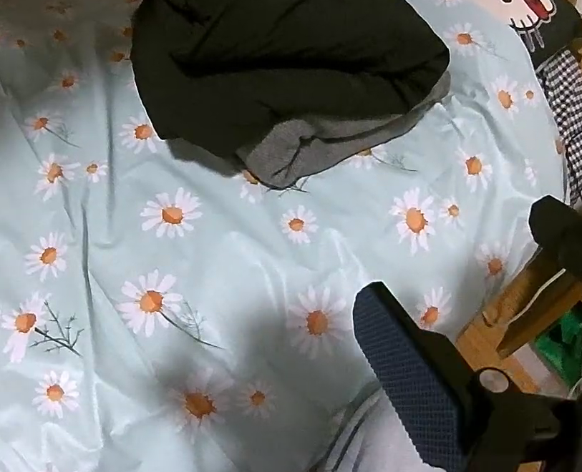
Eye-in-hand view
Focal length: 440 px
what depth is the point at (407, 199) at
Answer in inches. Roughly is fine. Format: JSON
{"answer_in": 17}
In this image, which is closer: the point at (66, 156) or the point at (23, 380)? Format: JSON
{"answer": "point at (23, 380)"}
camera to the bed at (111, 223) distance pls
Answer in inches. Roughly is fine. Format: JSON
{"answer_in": 15}
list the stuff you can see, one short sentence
I can see a daisy-print sheet, a black and grey cloth item, dark gripper parts, some checked fabric and a piece of wood.
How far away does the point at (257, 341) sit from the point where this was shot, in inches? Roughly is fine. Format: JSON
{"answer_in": 14}
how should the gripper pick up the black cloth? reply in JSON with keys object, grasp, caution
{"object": "black cloth", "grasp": "pinch a raised fold and lift slowly", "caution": "avoid pinching the sheet underneath"}
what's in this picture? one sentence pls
A dark folded piece of cloth lies on a pale blue daisy-print sheet, with dark gripper parts showing at the lower right.
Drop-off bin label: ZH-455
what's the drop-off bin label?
ZH-455
